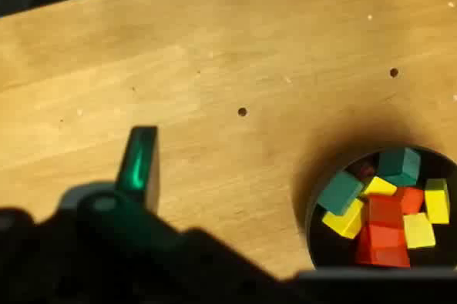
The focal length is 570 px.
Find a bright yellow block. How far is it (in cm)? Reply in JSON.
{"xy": [344, 223], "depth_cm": 59.5}
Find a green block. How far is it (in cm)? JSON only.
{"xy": [344, 187], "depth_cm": 57.0}
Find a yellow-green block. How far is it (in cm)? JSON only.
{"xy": [437, 191], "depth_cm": 56.9}
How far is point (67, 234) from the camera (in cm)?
11.1
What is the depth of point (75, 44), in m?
0.54
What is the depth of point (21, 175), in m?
0.57
